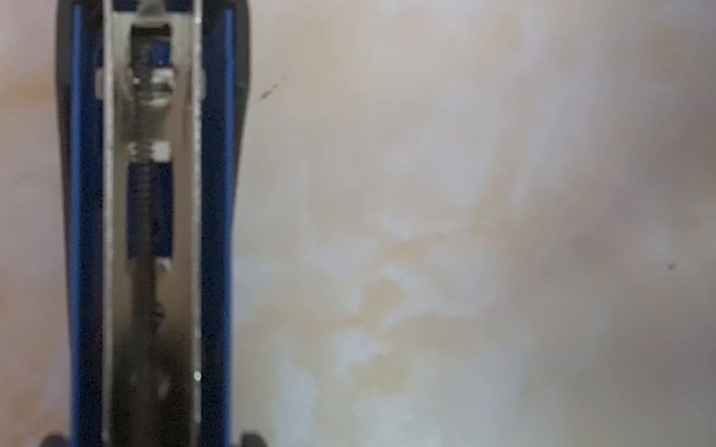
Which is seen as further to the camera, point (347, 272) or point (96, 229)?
point (347, 272)

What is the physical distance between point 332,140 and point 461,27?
3.2cm

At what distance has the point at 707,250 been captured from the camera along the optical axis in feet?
0.471

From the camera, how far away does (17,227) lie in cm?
9.8

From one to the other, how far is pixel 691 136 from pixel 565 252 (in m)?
0.032

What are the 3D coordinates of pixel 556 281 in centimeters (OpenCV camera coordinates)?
(3.3, 0.9, 13.4)

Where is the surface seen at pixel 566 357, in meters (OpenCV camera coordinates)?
(0.034, 0.021, 0.135)

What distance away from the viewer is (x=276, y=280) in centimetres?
11.5

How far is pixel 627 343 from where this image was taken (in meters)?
0.139

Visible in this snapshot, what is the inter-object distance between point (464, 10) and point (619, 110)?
34mm

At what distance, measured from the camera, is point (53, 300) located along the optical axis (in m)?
0.101

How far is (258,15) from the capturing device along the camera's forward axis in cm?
11.1

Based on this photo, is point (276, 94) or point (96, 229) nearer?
point (96, 229)

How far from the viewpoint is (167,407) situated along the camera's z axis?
8.6cm

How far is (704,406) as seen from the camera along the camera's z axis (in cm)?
14.5

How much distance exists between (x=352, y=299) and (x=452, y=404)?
2.5 cm

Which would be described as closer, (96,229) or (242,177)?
(96,229)

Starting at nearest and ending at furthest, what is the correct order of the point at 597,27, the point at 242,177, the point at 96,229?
the point at 96,229 → the point at 242,177 → the point at 597,27

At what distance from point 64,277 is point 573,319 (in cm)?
9.3

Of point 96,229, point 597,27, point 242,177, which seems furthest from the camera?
point 597,27

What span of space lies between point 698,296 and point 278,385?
8.0cm

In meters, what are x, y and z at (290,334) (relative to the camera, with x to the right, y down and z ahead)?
(-0.013, 0.018, 0.117)

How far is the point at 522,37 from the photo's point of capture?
0.423ft
